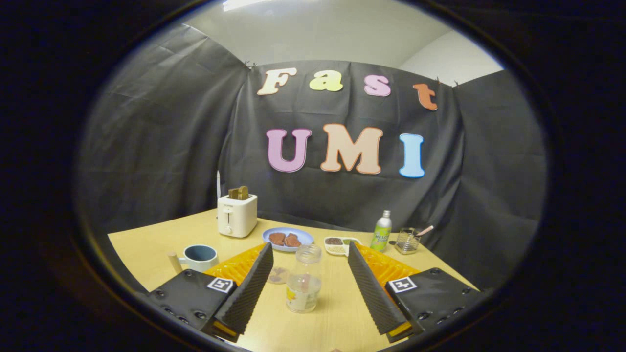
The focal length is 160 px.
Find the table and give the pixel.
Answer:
(147, 244)

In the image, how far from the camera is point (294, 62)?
0.975 metres

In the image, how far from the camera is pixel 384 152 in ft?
2.728

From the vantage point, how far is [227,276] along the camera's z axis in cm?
7.5

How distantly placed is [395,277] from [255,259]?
103mm

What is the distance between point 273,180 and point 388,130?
2.564ft

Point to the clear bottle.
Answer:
(304, 279)

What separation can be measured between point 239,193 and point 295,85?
948mm

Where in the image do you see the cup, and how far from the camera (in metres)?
[199, 256], 0.250 metres

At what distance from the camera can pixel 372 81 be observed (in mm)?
842

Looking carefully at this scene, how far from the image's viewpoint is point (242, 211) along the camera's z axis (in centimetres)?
52.7

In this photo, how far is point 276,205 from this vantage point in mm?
972

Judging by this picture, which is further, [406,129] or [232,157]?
[232,157]

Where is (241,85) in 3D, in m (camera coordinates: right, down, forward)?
(-0.662, -0.966, 1.027)

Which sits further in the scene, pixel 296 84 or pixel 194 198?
pixel 296 84

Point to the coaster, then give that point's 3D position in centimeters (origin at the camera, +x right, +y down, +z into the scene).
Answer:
[278,275], at (-10.5, 28.2, 34.9)

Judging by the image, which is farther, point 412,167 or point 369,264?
point 412,167

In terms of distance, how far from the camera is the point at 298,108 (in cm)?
95.6

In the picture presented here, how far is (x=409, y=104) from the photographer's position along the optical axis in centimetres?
78.9

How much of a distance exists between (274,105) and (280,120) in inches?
6.52

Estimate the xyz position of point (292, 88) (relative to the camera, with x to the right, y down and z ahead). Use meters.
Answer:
(-0.181, -0.786, 0.970)
